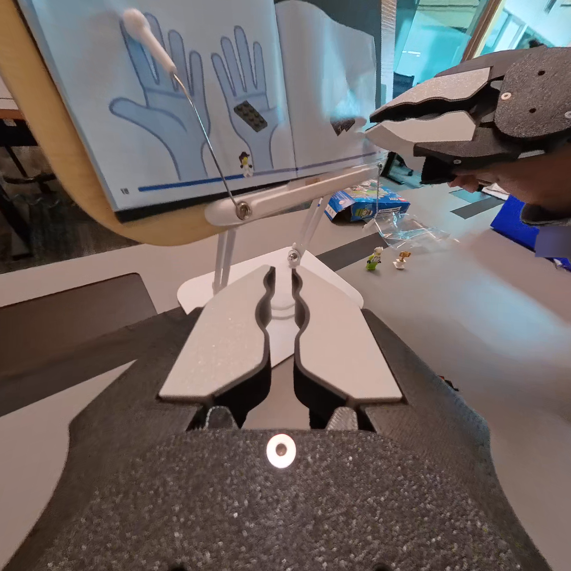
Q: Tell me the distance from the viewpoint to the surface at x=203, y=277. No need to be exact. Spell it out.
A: thirty-four centimetres
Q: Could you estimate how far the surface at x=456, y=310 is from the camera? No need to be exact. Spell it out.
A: thirty-seven centimetres
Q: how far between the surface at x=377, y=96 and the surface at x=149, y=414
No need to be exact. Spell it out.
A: thirty-three centimetres
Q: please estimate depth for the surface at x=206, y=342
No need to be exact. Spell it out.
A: eight centimetres
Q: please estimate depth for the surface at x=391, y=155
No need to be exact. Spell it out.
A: two hundred ninety-eight centimetres
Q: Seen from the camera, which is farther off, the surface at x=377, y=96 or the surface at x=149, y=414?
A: the surface at x=377, y=96
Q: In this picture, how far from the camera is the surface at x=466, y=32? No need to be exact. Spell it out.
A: four hundred twenty-three centimetres
